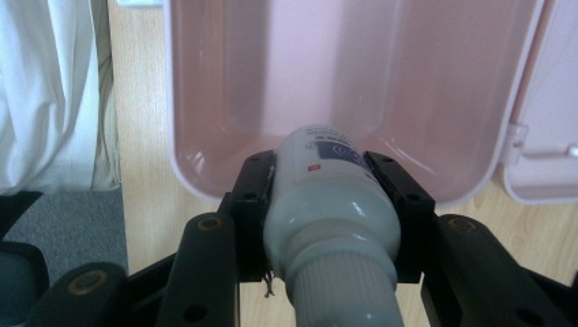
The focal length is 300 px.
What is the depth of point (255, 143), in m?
0.261
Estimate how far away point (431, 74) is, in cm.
21.1
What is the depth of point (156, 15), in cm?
22.6
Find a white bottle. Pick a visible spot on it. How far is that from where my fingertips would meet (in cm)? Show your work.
Where the fingertips would meet: at (311, 180), depth ≈ 11.2 cm
White bottle: at (331, 222), depth ≈ 6.6 cm
Ahead = object depth - fingertip depth = 6.6 - 11.2 = -4.6 cm
Right of the fingertips ≈ 0.1 cm
Down from the fingertips ≈ 0.7 cm
Total distance = √(ahead² + right² + down²) = √((-4.6)² + 0.1² + 0.7²) = 4.7 cm
